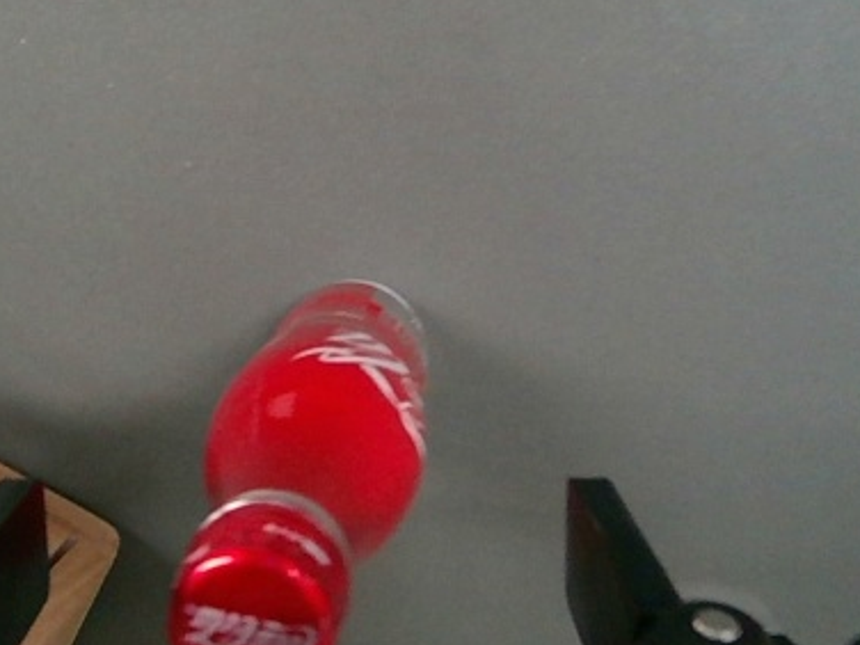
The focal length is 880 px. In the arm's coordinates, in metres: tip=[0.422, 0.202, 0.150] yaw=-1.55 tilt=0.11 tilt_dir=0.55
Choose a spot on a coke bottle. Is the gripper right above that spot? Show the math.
Coke bottle: pixel (312, 456)
Where the gripper would land: (296, 495)
Error right in the picture ≈ 0.000 m
Error up in the picture ≈ -0.005 m (as if seen from straight overhead; perspective puts the point's pixel above the landing spot)
Picture right, in the arm's axes = (cos(yaw), sin(yaw)) = (cos(-1.55), sin(-1.55)) = (0.021, -1.000)
Picture up, in the arm's axes = (-sin(yaw), cos(yaw)) = (1.000, 0.021)
Move = error right × picture right + error up × picture up = 0.000 × (0.021, -1.000) + (-0.005) × (1.000, 0.021) = (-0.005, 0.000) m
New position = tip + move = (0.422, 0.202) + (-0.005, 0.000) = (0.417, 0.202) m
Distance to move = √((-0.005)² + 0.000²) = 0.005 m
Lined up (within 0.02 m)? 0.005 < 0.02, so yes
